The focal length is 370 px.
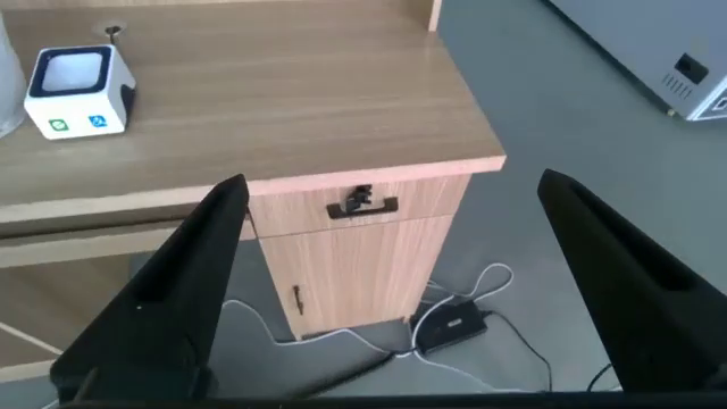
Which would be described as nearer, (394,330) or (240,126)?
(240,126)

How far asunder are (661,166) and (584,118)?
38.3 cm

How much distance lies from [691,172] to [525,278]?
3.368 ft

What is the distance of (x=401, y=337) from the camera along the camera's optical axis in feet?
3.724

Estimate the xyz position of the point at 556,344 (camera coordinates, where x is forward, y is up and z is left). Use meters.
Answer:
(1.170, -0.445, -0.605)

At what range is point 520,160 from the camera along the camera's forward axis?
5.272 ft

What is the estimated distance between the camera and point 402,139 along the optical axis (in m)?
0.538

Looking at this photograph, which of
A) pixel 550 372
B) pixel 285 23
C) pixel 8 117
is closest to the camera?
pixel 8 117

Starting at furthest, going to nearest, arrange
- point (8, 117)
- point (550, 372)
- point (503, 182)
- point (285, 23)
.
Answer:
1. point (503, 182)
2. point (550, 372)
3. point (285, 23)
4. point (8, 117)

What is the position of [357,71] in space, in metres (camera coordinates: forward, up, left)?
(0.617, 0.222, 0.012)

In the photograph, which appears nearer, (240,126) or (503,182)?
(240,126)

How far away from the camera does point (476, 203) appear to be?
1459mm

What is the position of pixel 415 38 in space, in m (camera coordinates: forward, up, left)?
(0.687, 0.309, -0.094)

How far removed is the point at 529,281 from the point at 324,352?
0.741 m

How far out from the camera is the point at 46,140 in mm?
473

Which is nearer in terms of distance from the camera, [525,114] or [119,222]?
[119,222]

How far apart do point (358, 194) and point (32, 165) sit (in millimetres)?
413

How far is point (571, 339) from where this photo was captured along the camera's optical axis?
46.59 inches

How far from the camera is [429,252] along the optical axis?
2.567 ft

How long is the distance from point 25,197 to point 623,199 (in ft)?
5.976

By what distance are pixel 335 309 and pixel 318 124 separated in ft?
1.849

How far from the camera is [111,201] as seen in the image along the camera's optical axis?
0.445m

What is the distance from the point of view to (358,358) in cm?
108.9
